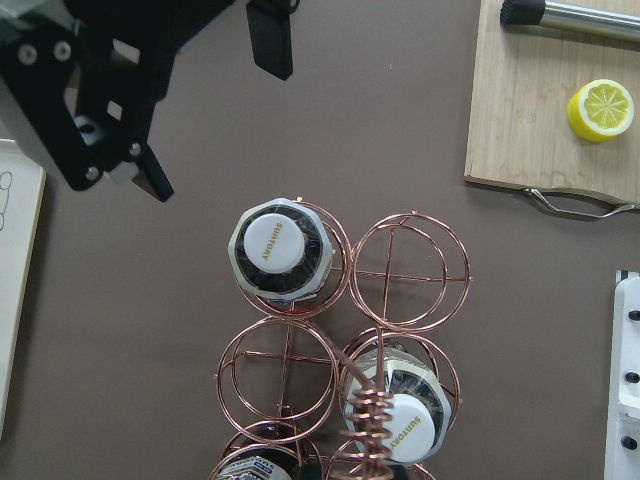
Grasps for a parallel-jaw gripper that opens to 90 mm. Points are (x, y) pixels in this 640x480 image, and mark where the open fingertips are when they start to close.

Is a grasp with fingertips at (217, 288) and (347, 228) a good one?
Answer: Yes

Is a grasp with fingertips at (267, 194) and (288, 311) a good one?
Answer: Yes

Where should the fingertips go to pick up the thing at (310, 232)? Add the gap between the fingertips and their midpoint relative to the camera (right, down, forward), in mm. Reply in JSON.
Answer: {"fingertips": [[216, 271], [343, 233]], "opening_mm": 82, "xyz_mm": [-24, 6, 288]}

